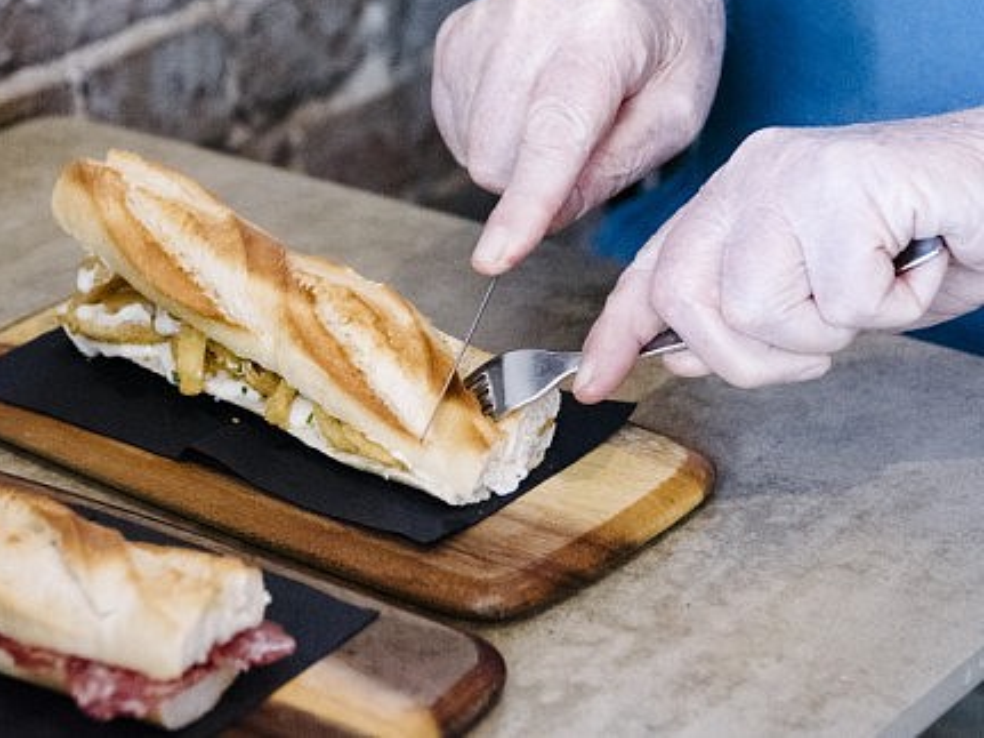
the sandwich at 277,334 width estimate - 2.5 in
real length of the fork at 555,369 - 7.2 in
